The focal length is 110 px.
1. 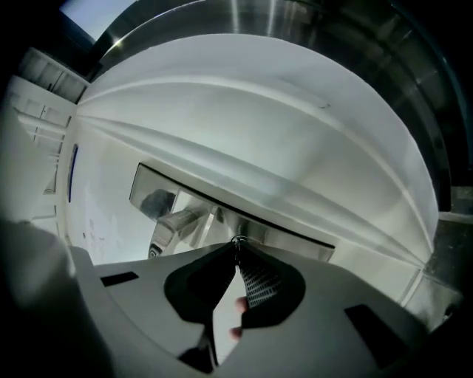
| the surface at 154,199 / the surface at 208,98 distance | 5.8 inches |
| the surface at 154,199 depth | 5.5 inches |
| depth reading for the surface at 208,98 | 3.6 inches |
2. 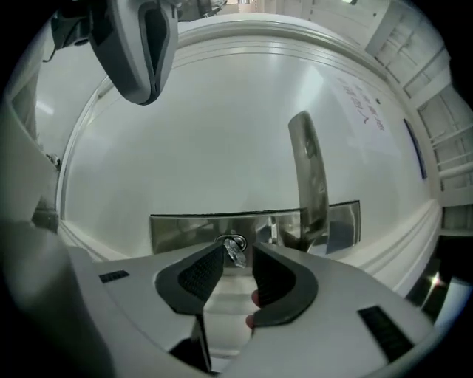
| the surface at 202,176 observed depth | 5.9 inches |
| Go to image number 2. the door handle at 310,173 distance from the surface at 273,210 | 2.8 inches |
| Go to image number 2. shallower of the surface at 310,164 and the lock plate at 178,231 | The surface at 310,164 |
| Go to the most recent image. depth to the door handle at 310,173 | 3.0 inches |
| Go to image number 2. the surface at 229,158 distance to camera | 6.0 inches |
